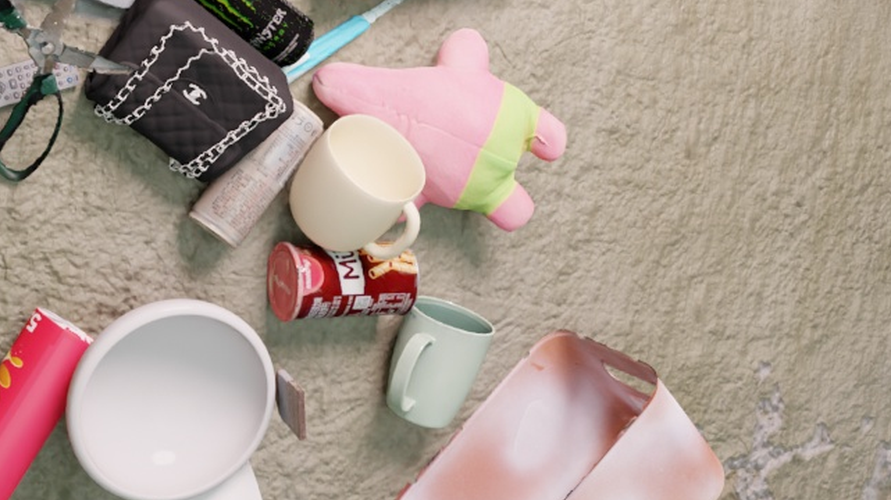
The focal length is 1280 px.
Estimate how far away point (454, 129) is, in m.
1.111
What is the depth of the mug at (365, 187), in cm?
110.7
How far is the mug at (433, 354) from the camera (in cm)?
117.9
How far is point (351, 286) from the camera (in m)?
1.116
